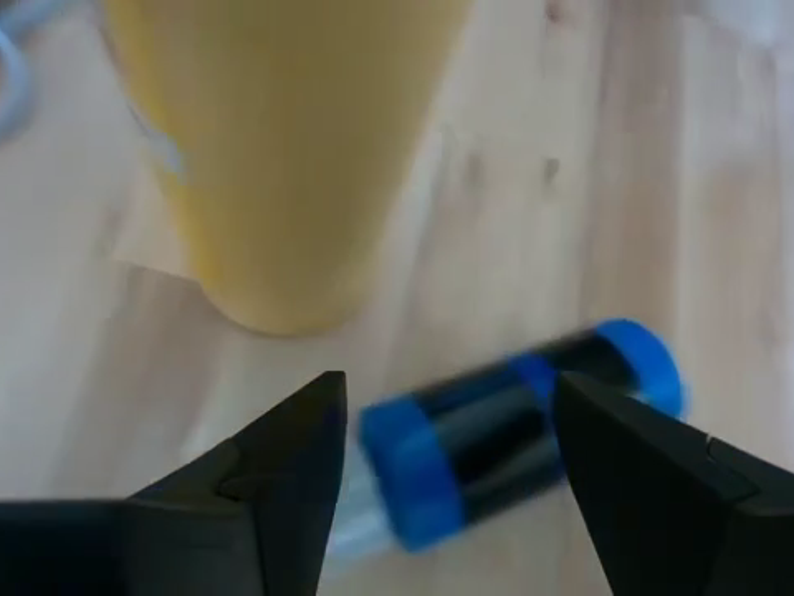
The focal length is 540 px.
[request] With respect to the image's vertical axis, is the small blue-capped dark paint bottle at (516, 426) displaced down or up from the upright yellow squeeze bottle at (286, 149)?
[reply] down
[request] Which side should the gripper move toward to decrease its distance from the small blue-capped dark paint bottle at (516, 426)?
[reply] right
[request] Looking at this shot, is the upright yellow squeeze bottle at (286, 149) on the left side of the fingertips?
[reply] yep
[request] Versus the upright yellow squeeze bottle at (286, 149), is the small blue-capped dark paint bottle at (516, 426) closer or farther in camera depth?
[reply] farther
